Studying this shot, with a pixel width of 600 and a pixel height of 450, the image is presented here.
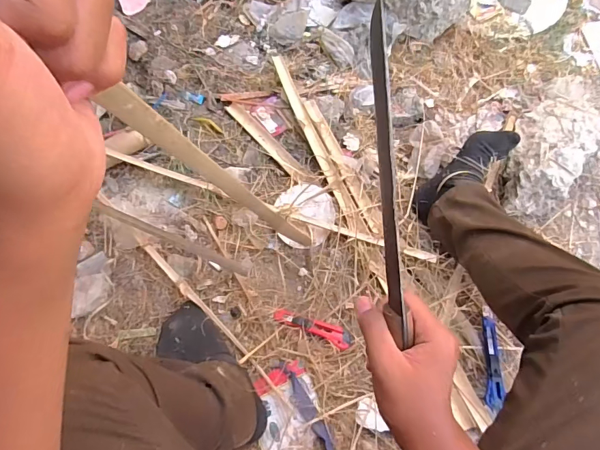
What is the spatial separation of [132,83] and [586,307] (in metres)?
0.95

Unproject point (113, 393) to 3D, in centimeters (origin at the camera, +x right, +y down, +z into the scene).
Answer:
(-12.8, 11.6, 29.8)

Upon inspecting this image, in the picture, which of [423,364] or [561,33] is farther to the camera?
[561,33]

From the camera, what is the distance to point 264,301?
74.6 centimetres

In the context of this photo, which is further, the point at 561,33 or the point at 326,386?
the point at 561,33

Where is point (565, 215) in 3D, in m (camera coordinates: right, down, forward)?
(0.554, -0.022, 0.803)

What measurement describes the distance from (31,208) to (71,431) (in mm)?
179

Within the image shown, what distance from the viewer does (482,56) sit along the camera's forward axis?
37.33 inches

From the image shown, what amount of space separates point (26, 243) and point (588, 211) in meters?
0.96

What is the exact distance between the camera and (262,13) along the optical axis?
97.1 centimetres

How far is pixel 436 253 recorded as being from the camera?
737mm

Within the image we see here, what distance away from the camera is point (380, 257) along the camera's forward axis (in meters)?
0.74

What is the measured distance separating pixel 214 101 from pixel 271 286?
0.43 m

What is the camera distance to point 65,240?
0.16 meters

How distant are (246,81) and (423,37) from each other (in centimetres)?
45.1

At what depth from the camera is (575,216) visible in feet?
2.62

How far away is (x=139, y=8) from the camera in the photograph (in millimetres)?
978

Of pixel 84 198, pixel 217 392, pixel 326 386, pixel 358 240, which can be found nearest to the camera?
pixel 84 198

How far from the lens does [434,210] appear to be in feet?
2.42

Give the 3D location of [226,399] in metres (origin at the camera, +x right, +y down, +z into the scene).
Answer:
(-0.091, 0.219, 0.535)

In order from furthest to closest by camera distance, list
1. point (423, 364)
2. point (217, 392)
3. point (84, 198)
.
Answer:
point (217, 392) → point (423, 364) → point (84, 198)

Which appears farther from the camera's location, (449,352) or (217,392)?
(217,392)

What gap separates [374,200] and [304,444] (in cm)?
44.0
